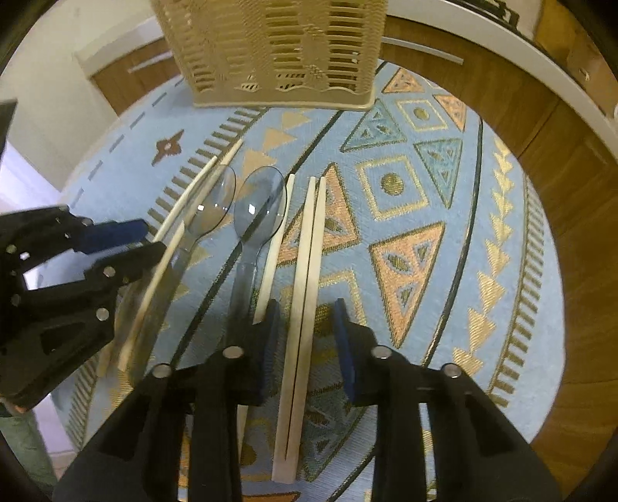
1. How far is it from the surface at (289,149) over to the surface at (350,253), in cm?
9.3cm
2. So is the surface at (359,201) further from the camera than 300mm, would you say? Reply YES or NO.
NO
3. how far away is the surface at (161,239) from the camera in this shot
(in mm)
Roughly 148mm.
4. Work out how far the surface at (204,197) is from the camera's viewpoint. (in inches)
The camera is 6.2in from the surface at (204,197).
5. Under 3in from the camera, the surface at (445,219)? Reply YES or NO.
NO
